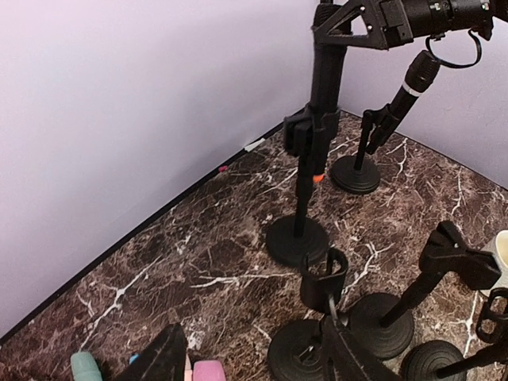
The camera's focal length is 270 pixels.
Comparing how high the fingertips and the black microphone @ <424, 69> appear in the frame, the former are lower.
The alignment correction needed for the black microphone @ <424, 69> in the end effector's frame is 25.7 cm right and 12.3 cm up.
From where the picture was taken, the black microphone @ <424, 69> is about 31.6 cm away.
